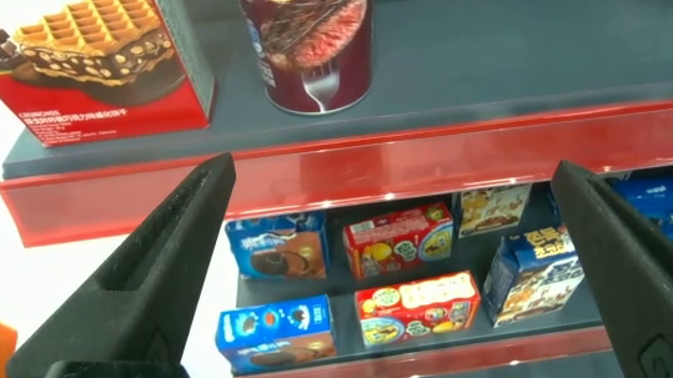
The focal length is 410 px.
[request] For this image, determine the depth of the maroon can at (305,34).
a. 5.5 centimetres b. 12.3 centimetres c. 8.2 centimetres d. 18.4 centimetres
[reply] d
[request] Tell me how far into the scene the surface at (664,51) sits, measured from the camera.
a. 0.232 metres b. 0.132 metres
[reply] a
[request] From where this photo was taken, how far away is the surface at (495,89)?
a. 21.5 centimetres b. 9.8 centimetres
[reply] a
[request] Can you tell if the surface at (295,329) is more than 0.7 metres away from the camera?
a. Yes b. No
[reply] b
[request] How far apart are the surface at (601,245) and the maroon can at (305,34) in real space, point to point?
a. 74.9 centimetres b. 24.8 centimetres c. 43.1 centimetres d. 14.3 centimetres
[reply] d
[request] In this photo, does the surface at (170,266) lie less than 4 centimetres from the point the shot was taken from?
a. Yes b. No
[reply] b
